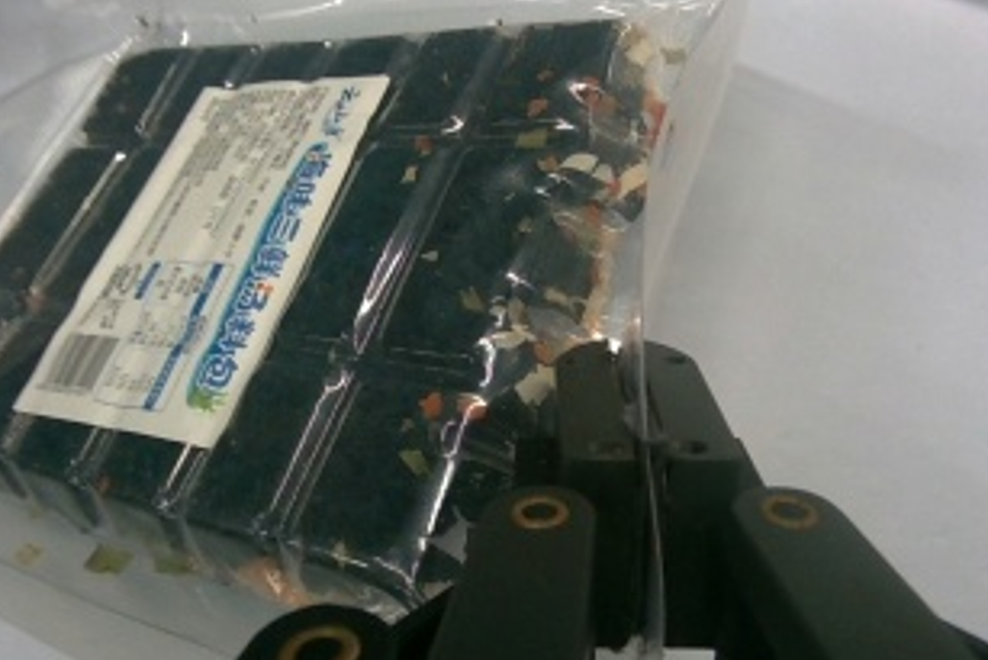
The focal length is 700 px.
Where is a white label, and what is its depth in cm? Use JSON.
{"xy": [159, 346], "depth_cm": 15.7}
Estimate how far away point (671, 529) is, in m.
0.077
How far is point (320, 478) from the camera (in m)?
0.133
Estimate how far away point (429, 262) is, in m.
0.147
